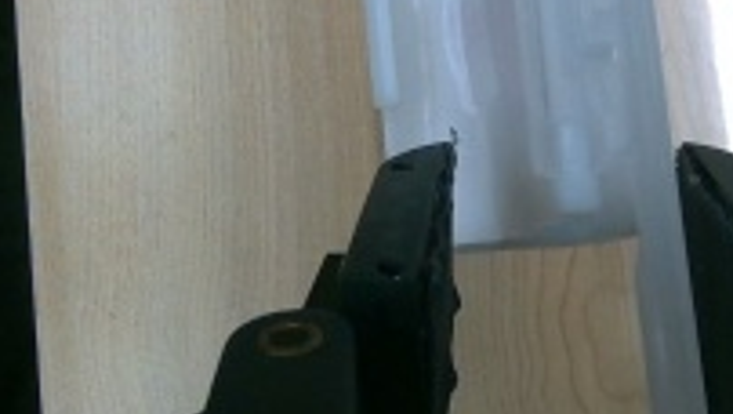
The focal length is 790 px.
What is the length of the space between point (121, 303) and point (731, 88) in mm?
145

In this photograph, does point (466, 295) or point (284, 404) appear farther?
point (466, 295)

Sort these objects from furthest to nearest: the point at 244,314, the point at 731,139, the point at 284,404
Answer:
the point at 244,314 → the point at 731,139 → the point at 284,404

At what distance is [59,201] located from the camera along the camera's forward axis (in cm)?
19.8

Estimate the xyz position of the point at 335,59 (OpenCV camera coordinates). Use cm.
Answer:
(-0.6, -3.4, 18.2)

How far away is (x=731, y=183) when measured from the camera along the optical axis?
0.276 ft

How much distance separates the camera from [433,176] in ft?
0.32

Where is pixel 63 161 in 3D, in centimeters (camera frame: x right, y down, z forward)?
(-6.9, -1.1, 19.8)

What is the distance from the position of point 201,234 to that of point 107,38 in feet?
0.17

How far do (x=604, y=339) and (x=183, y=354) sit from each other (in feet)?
0.31

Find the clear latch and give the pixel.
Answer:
(502,34)

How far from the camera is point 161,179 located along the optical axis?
192 mm

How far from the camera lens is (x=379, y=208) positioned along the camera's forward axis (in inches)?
3.54

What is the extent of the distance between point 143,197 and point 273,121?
0.115 ft

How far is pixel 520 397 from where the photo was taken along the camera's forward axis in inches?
6.70

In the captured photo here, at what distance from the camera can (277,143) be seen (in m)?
0.18

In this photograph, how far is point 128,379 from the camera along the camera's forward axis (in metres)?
0.19

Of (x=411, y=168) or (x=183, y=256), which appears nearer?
(x=411, y=168)
